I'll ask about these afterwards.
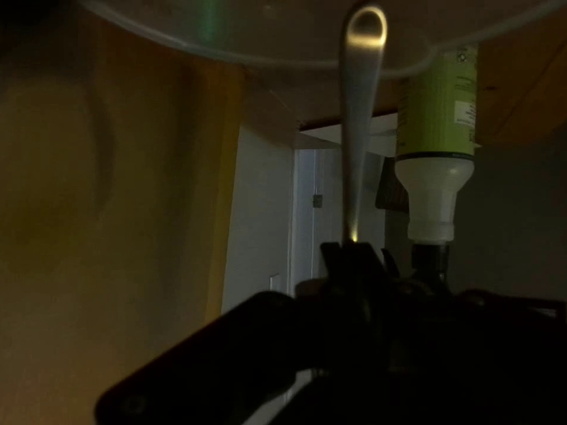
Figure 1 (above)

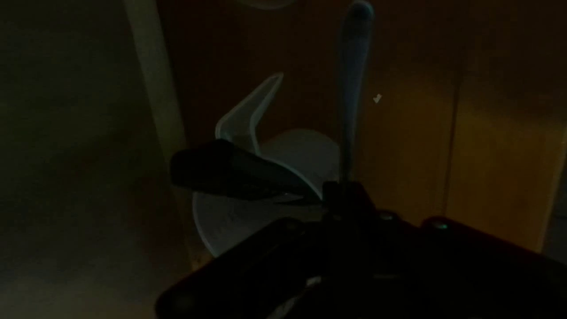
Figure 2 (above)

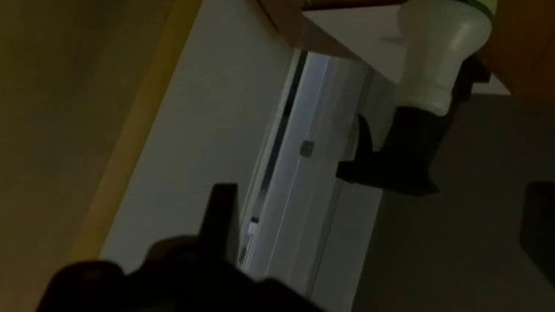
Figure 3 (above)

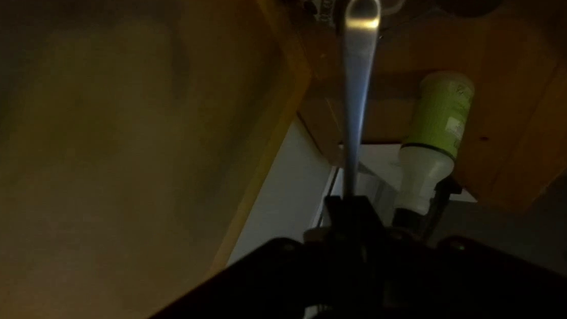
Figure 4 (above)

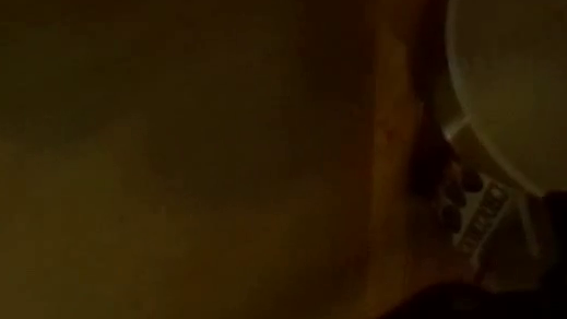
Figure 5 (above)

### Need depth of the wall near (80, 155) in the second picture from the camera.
298 millimetres or so.

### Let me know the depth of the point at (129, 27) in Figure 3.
Approximately 377 millimetres.

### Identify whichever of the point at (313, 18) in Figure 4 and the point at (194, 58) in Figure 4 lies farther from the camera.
The point at (313, 18) in Figure 4 is further away.

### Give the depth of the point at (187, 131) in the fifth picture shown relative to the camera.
Maybe 389 millimetres.

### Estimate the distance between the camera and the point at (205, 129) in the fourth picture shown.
It's roughly 400 millimetres from the lens.

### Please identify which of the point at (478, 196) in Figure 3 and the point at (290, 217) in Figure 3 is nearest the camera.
The point at (290, 217) in Figure 3 is closest.

